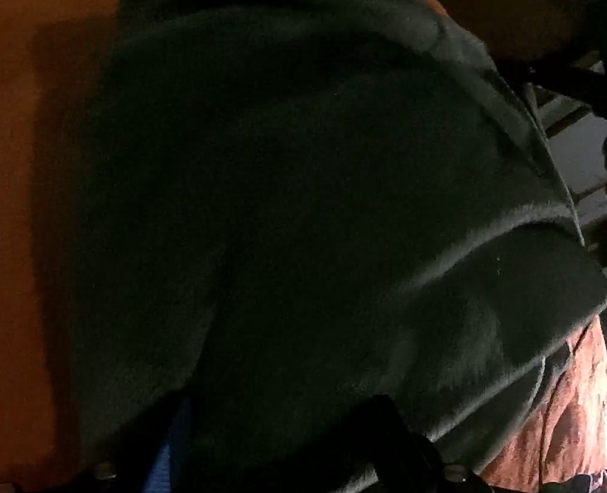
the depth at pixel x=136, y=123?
~14.3 centimetres.
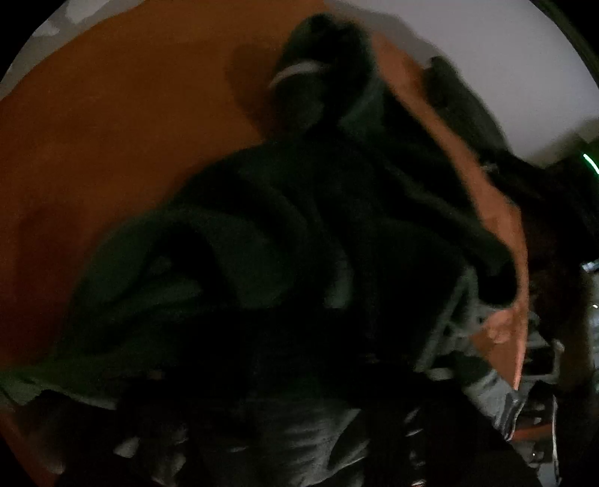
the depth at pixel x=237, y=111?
~17.5 centimetres.
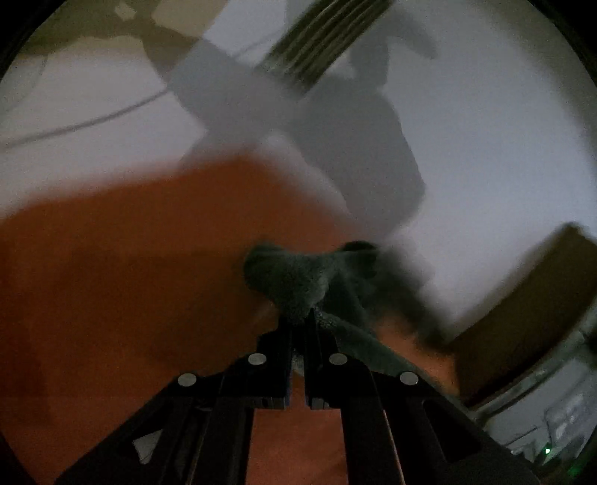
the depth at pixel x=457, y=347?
~134.4 centimetres.
